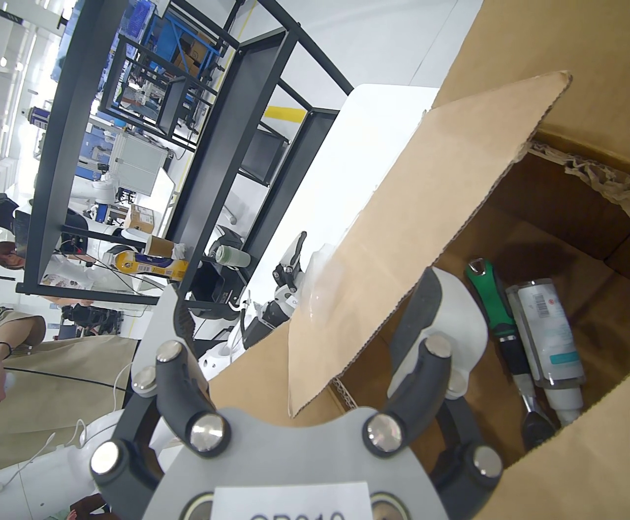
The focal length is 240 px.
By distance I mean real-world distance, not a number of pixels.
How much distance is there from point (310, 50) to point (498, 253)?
614 mm

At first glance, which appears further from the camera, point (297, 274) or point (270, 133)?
point (270, 133)

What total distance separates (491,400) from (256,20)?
12.996 feet

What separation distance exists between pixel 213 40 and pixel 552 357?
4502 millimetres

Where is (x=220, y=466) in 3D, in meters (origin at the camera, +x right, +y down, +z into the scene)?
(-0.020, 0.047, 0.058)

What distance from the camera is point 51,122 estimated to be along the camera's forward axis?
39.1 cm

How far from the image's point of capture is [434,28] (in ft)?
3.299

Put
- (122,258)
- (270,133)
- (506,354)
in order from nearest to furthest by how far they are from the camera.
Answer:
(506,354) → (122,258) → (270,133)

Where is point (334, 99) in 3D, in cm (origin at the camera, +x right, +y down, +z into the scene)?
(19.1, -103.3, 137.8)

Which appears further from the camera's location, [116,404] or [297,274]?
[116,404]

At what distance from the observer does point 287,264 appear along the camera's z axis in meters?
0.346

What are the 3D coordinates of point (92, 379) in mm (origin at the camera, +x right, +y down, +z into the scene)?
(-534, 273, 600)

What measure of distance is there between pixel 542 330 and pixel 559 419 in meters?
0.084

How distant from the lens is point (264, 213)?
3.475 feet

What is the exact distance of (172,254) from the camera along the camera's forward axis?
0.755 meters

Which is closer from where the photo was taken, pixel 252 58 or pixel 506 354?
pixel 506 354

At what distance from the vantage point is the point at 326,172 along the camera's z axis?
491 millimetres

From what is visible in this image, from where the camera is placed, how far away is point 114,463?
0.061 metres

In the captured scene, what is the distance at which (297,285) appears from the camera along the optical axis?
35.1 centimetres

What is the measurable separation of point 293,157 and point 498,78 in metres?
0.966

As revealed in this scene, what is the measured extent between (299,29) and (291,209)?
0.413m

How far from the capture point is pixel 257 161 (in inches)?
65.59

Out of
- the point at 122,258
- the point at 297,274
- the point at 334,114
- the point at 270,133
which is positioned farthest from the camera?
the point at 270,133
